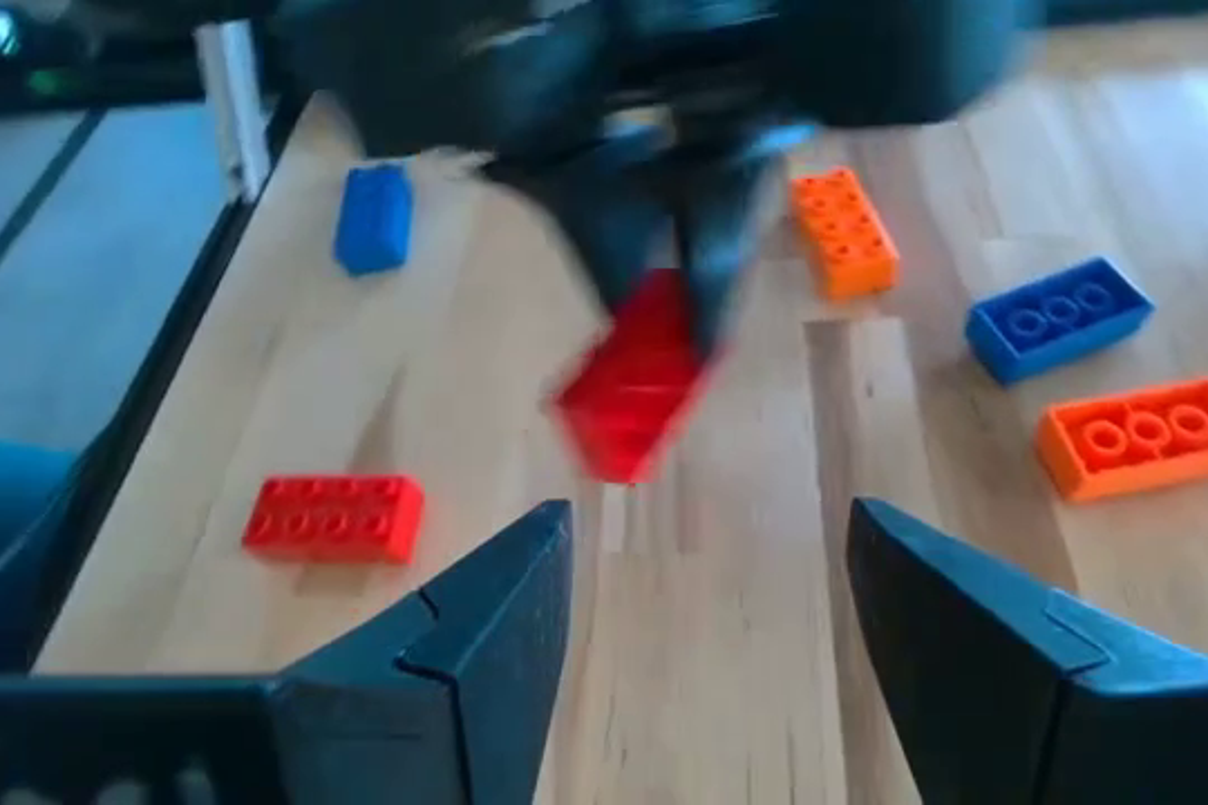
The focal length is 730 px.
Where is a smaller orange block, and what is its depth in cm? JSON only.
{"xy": [842, 224], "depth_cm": 34.1}
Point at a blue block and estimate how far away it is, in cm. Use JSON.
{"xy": [1074, 311], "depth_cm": 29.9}
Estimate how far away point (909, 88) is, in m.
0.134
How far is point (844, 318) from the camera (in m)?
0.336
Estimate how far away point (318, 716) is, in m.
0.039
